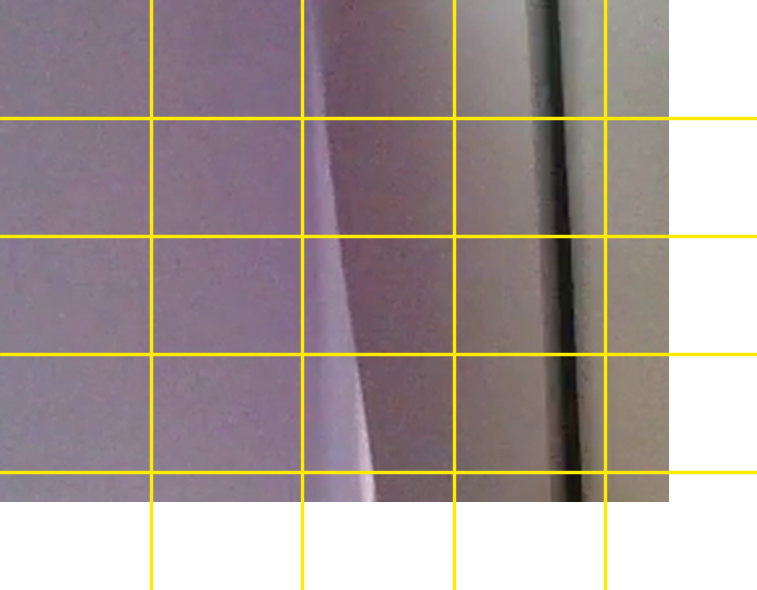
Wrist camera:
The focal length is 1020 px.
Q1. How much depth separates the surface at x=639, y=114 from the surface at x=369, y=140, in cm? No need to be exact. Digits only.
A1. 3

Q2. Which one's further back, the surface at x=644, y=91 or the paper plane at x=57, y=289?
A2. paper plane at x=57, y=289

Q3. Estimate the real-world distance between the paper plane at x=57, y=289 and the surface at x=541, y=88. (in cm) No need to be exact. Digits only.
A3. 6

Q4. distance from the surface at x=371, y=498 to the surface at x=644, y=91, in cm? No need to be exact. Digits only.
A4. 6

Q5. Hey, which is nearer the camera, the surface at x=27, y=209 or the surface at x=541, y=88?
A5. surface at x=541, y=88

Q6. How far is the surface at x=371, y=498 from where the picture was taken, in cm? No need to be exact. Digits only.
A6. 12

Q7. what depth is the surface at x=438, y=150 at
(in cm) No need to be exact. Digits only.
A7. 11

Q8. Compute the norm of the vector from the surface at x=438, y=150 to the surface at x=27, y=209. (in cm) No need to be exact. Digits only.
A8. 5

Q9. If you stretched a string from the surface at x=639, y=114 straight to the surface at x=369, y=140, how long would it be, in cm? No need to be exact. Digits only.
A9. 4

